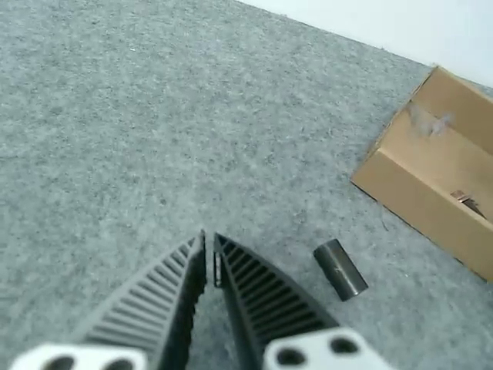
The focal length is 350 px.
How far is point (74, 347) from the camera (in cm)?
7.3
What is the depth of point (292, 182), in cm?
23.2
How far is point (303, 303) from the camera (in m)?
0.090
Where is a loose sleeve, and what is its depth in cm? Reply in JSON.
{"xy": [339, 268], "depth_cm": 19.5}
